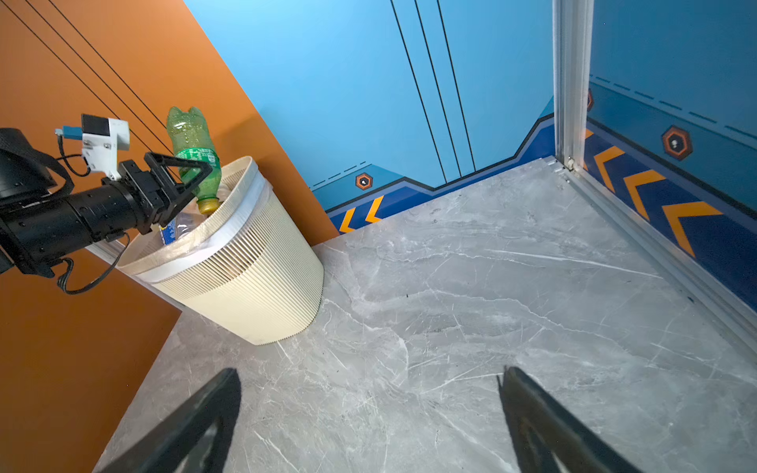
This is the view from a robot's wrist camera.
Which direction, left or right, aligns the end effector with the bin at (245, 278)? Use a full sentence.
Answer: The bin at (245, 278) lies to the gripper's left.
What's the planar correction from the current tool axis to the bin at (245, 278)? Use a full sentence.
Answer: To center the bin at (245, 278) on the tool axis, the gripper moves 20.5 centimetres left and 18.4 centimetres down.
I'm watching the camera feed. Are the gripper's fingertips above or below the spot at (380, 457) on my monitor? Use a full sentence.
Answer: In the picture, the gripper's fingertips are above the spot at (380, 457).
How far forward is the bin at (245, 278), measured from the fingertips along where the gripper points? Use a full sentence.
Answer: Along where the gripper points, the separation between its tips and the bin at (245, 278) is 30.7 centimetres.
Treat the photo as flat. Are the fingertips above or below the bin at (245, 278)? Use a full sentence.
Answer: The fingertips appear below the bin at (245, 278) in the photo.
